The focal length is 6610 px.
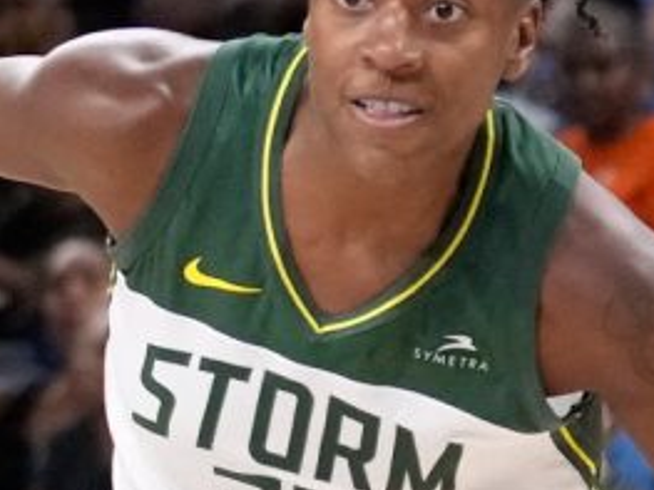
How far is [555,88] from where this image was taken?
55.4 ft

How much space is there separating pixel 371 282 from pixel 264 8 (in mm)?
10792

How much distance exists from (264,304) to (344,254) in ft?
0.39

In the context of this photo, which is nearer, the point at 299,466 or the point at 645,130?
the point at 299,466

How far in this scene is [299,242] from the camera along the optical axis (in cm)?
757

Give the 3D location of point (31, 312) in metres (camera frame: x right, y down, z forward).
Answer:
(-0.78, 0.18, 17.46)

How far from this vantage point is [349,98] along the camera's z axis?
286 inches

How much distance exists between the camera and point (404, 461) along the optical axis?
7.46 meters

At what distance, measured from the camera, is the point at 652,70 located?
16.3 metres

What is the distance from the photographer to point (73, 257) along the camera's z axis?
16.1 metres

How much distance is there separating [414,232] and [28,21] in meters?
11.0

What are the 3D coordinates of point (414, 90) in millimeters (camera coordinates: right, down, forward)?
(95, -168, 7226)

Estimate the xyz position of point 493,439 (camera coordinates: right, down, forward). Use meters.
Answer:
(0.19, 0.22, 7.48)

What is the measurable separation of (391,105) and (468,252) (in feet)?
1.12

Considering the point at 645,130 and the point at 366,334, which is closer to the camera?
the point at 366,334

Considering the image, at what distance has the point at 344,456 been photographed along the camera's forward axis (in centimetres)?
746

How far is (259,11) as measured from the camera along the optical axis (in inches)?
721

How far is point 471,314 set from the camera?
24.5 feet

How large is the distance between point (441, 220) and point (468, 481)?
31 cm

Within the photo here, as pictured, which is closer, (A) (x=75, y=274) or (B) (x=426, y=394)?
(B) (x=426, y=394)

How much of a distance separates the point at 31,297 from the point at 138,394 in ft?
32.2
